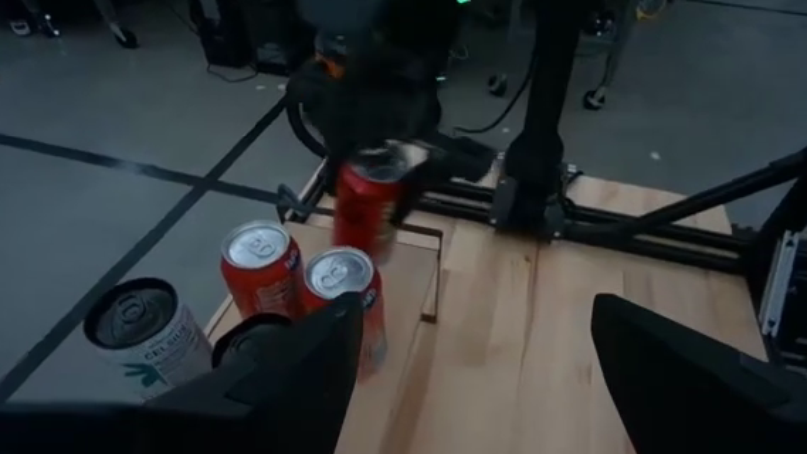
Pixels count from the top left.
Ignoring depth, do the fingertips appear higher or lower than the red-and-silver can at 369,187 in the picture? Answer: In the picture, the fingertips appear lower than the red-and-silver can at 369,187.
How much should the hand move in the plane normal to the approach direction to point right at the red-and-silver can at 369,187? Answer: Move 0.069 m to the left and 0.036 m down.
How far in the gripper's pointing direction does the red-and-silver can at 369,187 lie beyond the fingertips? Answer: Around 0.273 m forward.
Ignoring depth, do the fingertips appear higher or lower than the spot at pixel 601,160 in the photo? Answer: In the photo, the fingertips appear lower than the spot at pixel 601,160.
